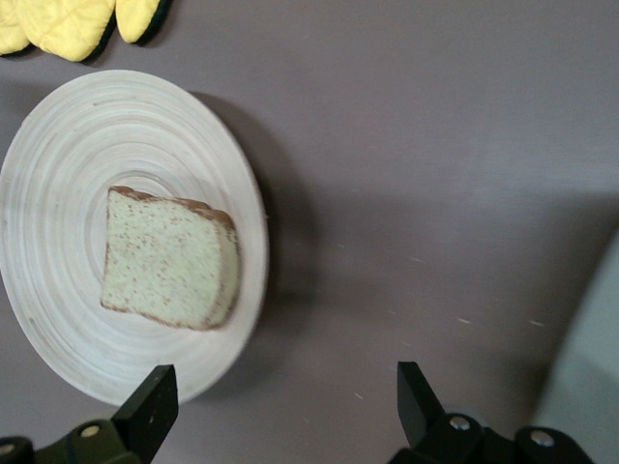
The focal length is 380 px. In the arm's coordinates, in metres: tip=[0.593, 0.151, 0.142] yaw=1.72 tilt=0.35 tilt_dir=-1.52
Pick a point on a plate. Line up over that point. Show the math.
Plate: at (114, 128)
Where the gripper would land: (362, 289)
Error right in the picture ≈ -0.229 m
Error up in the picture ≈ 0.146 m
Picture right, in the arm's axes = (cos(yaw), sin(yaw)) = (cos(1.72), sin(1.72)) = (-0.149, 0.989)
Picture up, in the arm's axes = (-sin(yaw), cos(yaw)) = (-0.989, -0.149)
Move = error right × picture right + error up × picture up = -0.229 × (-0.149, 0.989) + 0.146 × (-0.989, -0.149) = (-0.110, -0.248) m
Goal = tip + move = (0.593, 0.151) + (-0.110, -0.248) = (0.483, -0.097) m
Distance to move = √((-0.110)² + (-0.248)²) = 0.271 m
Lined up before moving (within 0.02 m)? 0.271 ≥ 0.02, so no
